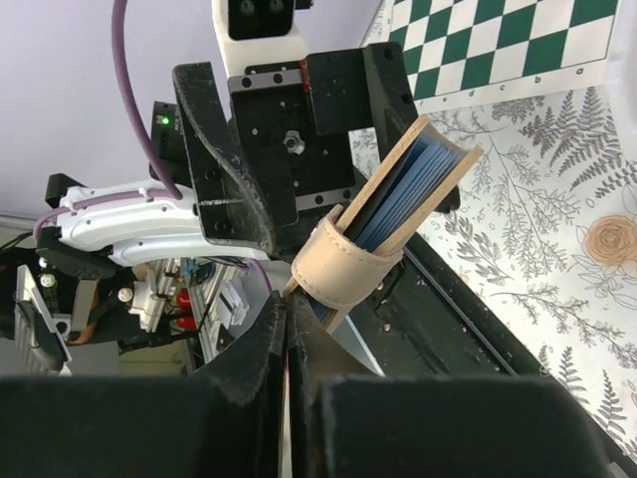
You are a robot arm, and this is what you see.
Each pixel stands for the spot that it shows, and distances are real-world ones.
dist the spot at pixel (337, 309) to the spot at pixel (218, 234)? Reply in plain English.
Estimated: 126 mm.
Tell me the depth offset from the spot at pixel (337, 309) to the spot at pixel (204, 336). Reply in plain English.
Something like 912 mm.
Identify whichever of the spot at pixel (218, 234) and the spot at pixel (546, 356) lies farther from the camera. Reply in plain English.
The spot at pixel (546, 356), it's more distant.
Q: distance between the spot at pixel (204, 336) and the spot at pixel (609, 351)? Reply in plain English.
About 887 mm apart.
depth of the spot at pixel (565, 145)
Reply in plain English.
I'd say 390 mm.
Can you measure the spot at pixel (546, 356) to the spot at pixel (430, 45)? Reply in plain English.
roughly 385 mm
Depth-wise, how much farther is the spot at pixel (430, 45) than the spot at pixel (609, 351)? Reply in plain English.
207 mm farther.
